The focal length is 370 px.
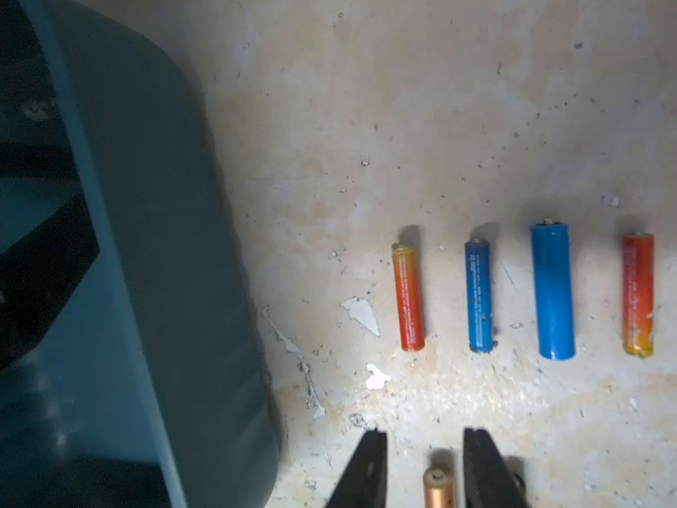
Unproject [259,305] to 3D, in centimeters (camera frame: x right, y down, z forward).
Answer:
(-3.6, 2.3, 18.9)

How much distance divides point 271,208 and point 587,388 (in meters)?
0.155

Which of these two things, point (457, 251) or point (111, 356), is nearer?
point (457, 251)

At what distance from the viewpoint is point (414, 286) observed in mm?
150

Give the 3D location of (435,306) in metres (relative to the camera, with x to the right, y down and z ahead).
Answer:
(0.043, 0.021, 0.157)

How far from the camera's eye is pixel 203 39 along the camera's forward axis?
0.574 ft

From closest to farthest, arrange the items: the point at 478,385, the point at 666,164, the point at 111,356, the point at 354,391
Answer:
the point at 666,164 < the point at 478,385 < the point at 354,391 < the point at 111,356

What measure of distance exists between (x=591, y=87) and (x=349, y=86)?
0.309ft

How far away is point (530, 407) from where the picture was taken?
0.488 feet

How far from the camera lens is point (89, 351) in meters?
0.227

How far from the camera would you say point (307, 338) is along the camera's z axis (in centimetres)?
18.3

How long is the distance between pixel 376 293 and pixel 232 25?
125 mm

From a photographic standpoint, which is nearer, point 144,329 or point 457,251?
point 144,329

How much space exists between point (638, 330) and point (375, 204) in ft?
0.366

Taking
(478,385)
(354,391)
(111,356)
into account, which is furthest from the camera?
(111,356)

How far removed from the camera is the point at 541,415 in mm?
148

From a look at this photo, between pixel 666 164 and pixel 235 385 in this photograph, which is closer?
pixel 666 164

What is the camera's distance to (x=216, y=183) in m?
0.182

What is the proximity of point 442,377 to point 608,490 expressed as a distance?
83 millimetres

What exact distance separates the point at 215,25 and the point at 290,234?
9.0cm

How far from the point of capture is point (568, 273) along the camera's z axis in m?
0.125

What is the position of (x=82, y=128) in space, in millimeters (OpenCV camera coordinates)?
(-70, -33, 119)

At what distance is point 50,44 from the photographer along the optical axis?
4.63 inches
